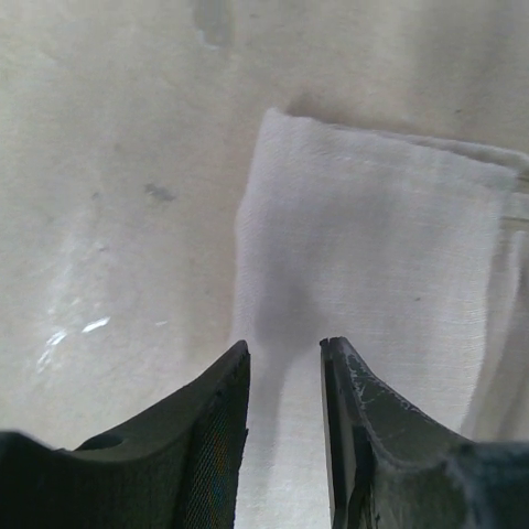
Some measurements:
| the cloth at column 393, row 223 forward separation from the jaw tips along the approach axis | 47mm |
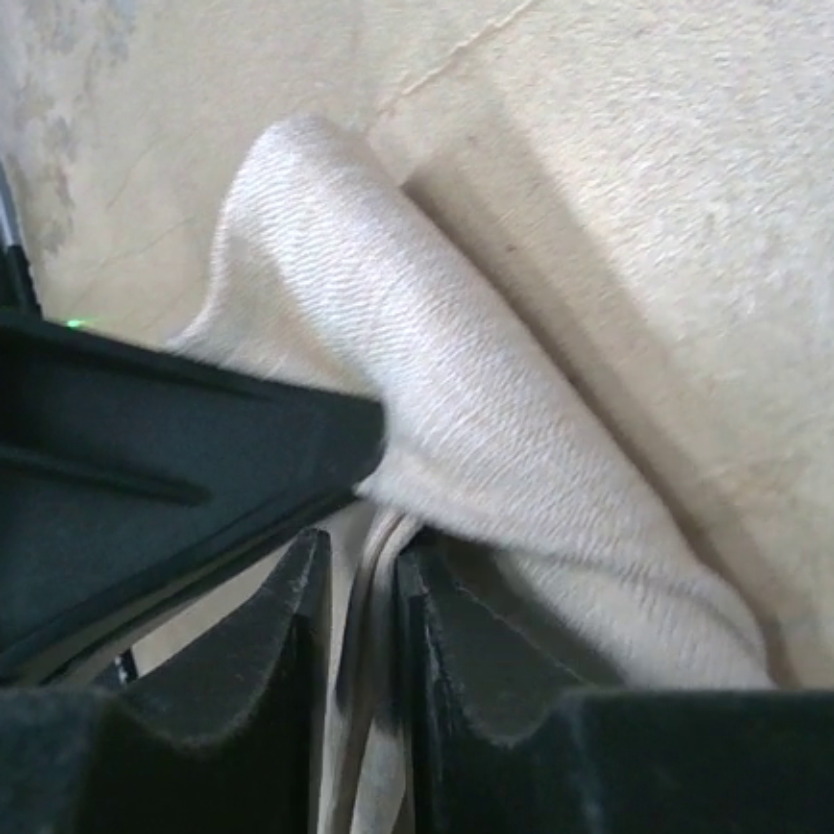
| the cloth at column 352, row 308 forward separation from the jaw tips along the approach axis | 23mm |
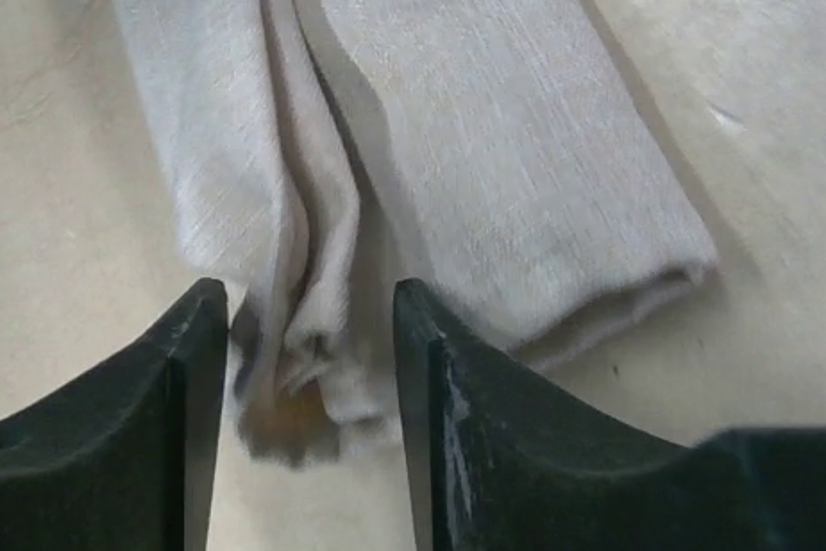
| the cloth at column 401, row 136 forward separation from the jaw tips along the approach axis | 31mm |
